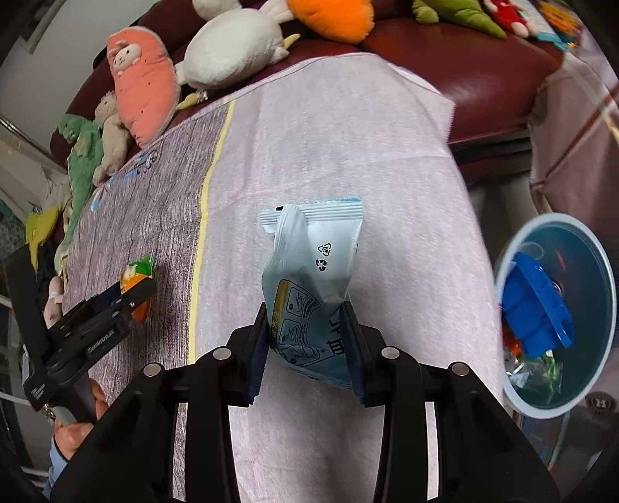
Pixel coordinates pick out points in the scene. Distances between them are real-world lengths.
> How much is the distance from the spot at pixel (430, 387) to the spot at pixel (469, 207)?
approximately 0.158 metres
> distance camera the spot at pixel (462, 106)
approximately 0.298 metres
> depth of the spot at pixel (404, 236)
approximately 0.165 metres
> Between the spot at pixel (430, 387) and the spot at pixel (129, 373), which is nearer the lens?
the spot at pixel (430, 387)
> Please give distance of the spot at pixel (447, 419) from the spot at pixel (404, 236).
approximately 0.136 metres
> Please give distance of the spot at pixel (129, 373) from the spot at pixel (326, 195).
approximately 0.332 metres
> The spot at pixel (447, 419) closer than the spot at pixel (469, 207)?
yes
